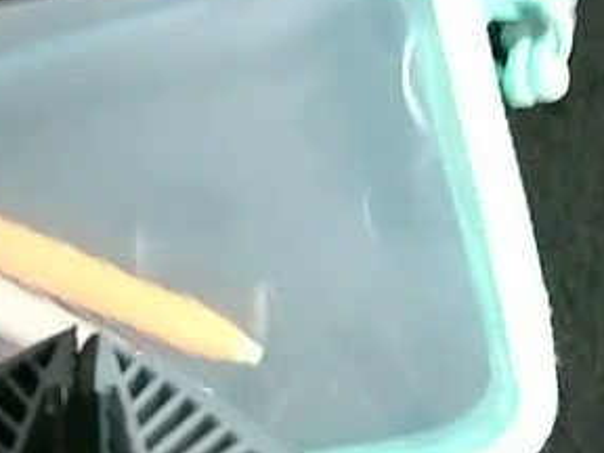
Input: In three-dimensional space, how far apart are the spot at pixel (x=7, y=430) and the pouch at (x=315, y=118)?
A. 0.087 m B. 0.154 m
Output: B.
Input: For this photo, is the spot at pixel (x=7, y=430) or the spot at pixel (x=267, y=76) closer to the camera?
A. the spot at pixel (x=7, y=430) B. the spot at pixel (x=267, y=76)
Output: A.
Input: How far from the camera would you say the spot at pixel (x=269, y=143) is?
A. 0.229 m B. 0.022 m C. 0.105 m D. 0.048 m
Output: A.
Input: Camera distance of the pouch at (x=315, y=118)?
A. 0.237 m B. 0.359 m C. 0.544 m
Output: A.
